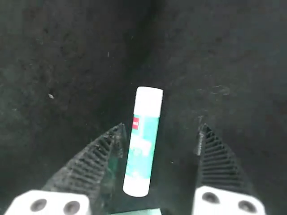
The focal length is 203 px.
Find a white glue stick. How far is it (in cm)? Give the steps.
Pixel: (142, 143)
Opposite edges: (134, 196), (150, 87)
Size in the image = √((150 - 134)² + (196 - 87)²) = 110 px
Real size ≈ 8.4 cm
Distance from the camera = focal length × real size / size in the image = 203 × 8.4 / 110 = 15.5 cm
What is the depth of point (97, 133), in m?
0.174
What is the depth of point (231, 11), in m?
0.180
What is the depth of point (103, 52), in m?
0.177
